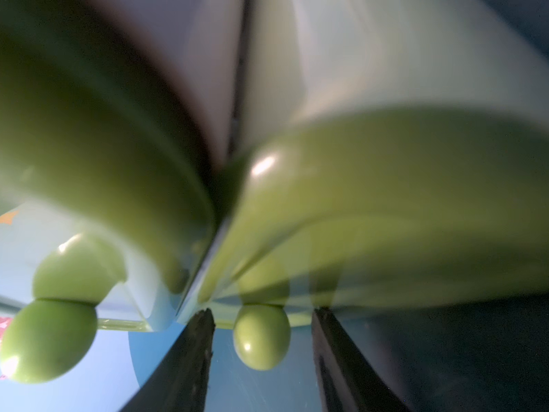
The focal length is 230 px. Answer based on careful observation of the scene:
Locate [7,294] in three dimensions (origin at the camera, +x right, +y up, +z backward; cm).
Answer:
(-10.9, -3.4, -8.5)

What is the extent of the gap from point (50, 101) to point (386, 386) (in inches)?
3.75

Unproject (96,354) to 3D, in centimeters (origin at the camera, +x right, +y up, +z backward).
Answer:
(-50.7, -39.1, -61.9)

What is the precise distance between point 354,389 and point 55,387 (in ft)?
2.828

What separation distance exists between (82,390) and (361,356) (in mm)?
844

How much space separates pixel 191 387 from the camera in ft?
0.217

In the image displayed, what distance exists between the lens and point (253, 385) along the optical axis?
0.182 m

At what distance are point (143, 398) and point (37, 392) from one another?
0.841 m

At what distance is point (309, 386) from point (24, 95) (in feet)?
0.489

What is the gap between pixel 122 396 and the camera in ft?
2.002

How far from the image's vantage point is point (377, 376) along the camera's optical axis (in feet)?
0.215

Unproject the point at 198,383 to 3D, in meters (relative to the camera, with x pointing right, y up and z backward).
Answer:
(-0.024, -0.052, -0.072)

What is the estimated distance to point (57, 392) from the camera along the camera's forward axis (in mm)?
555

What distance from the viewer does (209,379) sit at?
0.955 ft

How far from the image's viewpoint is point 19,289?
82 millimetres

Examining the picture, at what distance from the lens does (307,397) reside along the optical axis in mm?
124

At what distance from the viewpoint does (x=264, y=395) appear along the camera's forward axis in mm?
162
